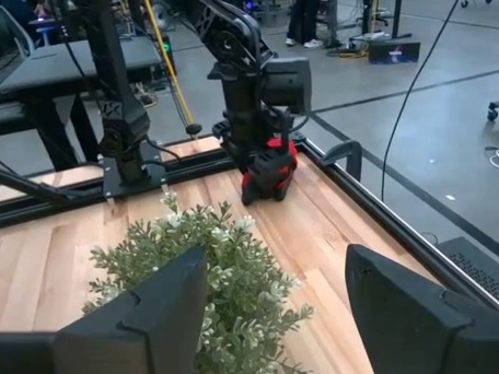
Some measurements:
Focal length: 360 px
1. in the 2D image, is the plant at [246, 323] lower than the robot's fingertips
yes
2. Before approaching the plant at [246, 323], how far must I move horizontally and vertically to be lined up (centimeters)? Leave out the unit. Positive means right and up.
-1.0, -11.1
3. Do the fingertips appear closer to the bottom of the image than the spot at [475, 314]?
no
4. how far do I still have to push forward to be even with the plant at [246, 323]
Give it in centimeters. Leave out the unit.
10.4
